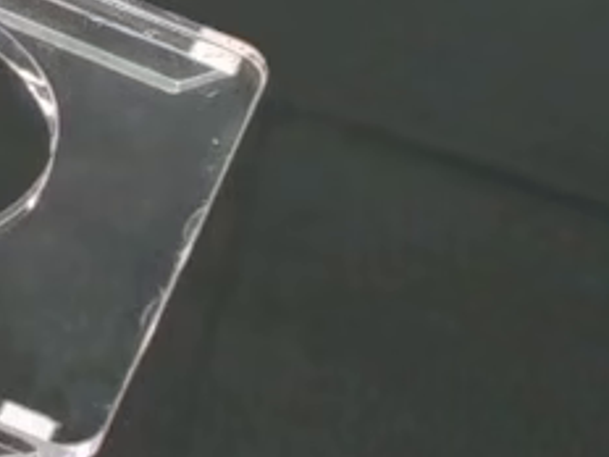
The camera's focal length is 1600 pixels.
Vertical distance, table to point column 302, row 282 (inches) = 0
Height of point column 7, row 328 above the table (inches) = 7
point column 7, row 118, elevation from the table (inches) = 7
